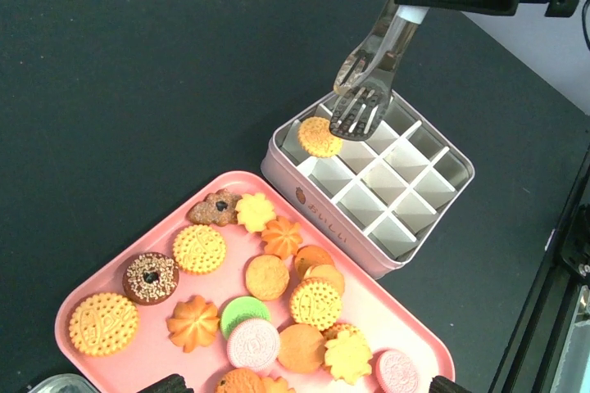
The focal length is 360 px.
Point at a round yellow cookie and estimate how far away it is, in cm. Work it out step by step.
Location: (199, 249)
Opposite edges: (173, 250), (226, 250)
Size in the image = 226 - 173 = 53 px
True size ≈ 4.6 cm
Distance from the camera = focal length * true size / size in the image = 360 * 4.6 / 53 = 31.2 cm
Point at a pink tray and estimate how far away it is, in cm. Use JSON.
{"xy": [152, 359], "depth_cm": 28.1}
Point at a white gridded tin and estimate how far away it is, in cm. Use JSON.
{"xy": [356, 188], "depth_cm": 36.8}
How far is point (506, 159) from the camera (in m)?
0.526
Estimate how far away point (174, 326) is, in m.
0.291
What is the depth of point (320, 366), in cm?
31.1
